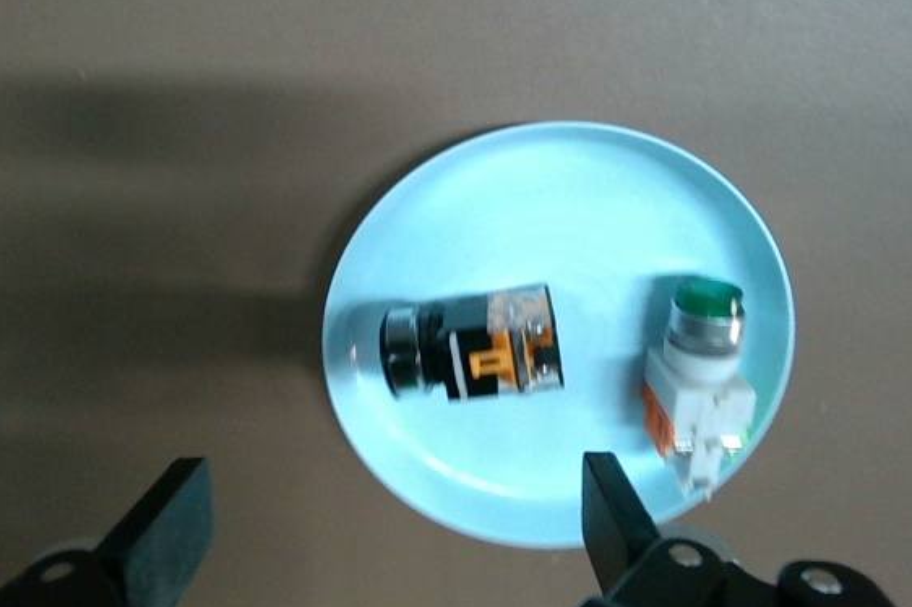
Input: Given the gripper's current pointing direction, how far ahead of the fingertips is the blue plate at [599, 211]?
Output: I'd say 3.4 inches.
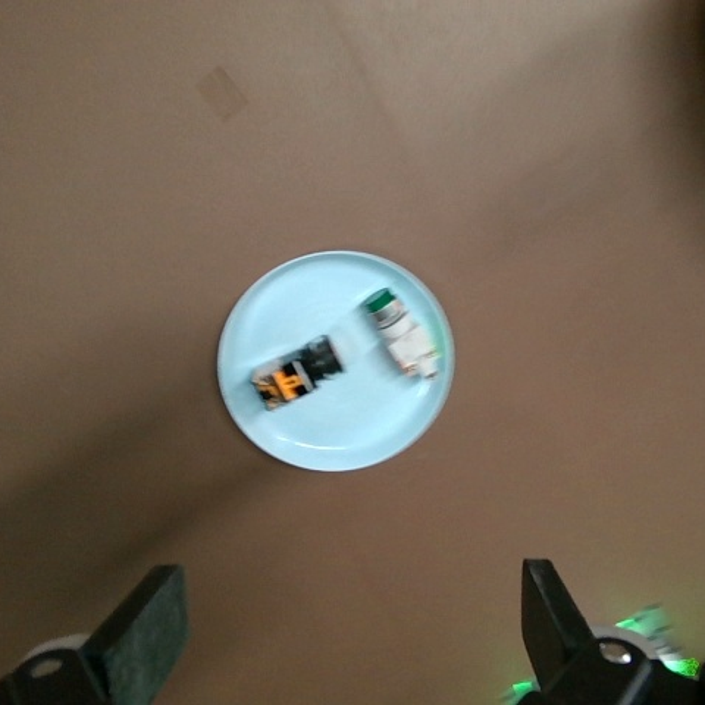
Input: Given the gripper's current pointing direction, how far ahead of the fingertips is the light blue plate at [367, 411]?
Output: I'd say 12.7 inches.
